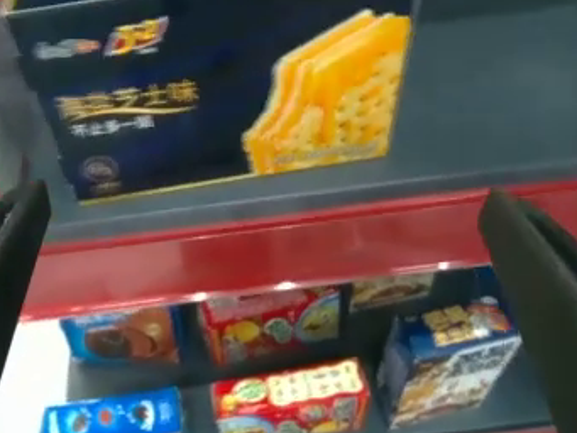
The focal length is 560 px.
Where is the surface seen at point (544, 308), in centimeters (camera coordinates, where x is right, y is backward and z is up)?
(4.6, -10.7, -1.7)

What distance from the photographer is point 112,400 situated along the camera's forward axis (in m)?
0.50

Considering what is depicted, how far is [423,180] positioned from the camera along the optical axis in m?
0.27

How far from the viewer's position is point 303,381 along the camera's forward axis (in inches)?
20.58

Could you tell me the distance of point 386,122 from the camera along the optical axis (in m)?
0.26

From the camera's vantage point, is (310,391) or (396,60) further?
(310,391)

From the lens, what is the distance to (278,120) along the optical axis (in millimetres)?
249

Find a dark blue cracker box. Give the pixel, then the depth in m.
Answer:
(220, 68), 0.225 m

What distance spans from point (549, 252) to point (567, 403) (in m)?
0.03

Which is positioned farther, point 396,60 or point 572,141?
point 572,141

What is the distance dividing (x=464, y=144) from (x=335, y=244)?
80mm

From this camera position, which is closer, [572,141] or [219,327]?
[572,141]

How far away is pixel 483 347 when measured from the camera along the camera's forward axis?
0.48m

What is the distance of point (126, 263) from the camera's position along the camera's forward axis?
0.849ft

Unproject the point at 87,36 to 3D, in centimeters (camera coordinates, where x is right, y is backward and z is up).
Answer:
(-7.6, -20.4, 6.8)

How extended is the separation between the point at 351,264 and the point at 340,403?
0.28m

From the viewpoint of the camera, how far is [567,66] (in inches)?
12.94
